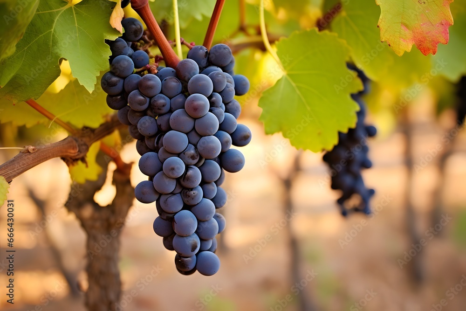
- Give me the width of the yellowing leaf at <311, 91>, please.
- about 7.3 cm
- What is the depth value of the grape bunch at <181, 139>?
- about 33.3 cm
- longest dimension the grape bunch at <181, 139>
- about 15.9 cm
